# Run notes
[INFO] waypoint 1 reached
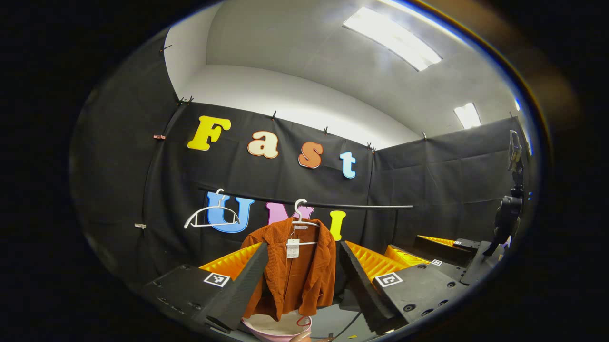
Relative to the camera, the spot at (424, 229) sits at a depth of 77 cm.
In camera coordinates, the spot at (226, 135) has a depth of 98 cm.
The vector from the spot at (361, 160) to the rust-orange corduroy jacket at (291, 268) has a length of 119 cm.
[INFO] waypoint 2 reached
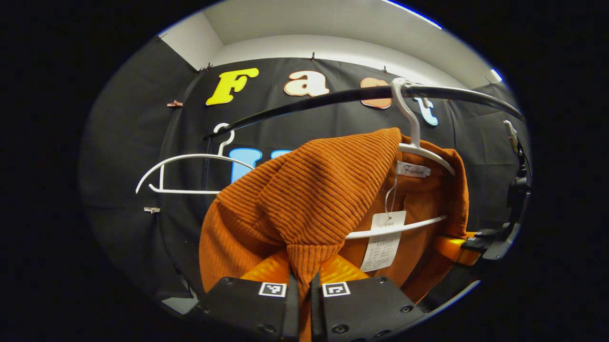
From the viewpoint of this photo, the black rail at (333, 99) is 16 cm away.
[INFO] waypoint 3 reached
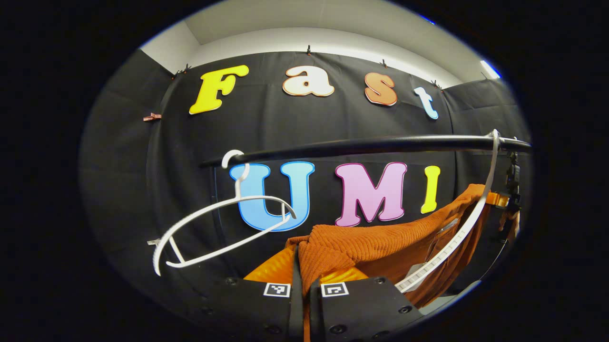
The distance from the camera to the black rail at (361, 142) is 14 cm.
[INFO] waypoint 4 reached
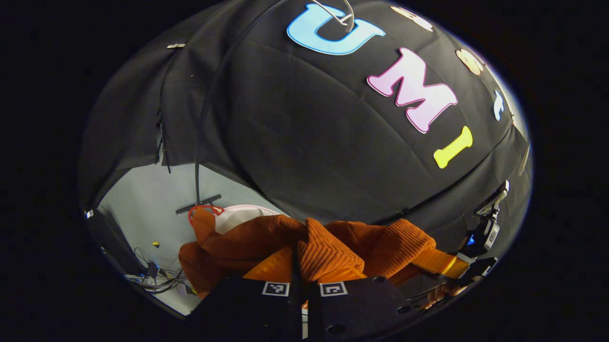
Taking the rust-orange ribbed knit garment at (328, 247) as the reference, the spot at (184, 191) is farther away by 58 cm.
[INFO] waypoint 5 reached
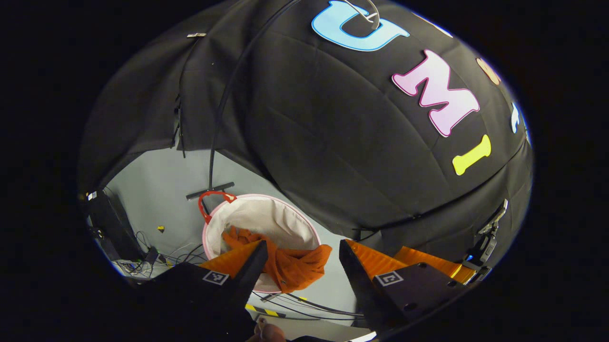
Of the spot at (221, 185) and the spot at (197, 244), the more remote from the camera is the spot at (221, 185).
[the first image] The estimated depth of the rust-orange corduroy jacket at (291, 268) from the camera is 48 cm.
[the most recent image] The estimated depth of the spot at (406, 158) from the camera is 54 cm.
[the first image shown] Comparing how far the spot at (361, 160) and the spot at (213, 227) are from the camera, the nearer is the spot at (213, 227).
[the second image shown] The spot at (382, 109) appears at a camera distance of 64 cm.
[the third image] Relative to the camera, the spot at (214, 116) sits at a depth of 54 cm.
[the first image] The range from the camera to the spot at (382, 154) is 124 cm.
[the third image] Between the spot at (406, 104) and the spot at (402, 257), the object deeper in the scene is the spot at (406, 104).
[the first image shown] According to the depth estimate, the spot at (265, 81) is 168 cm from the camera.
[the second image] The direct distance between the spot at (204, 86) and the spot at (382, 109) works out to 110 cm.
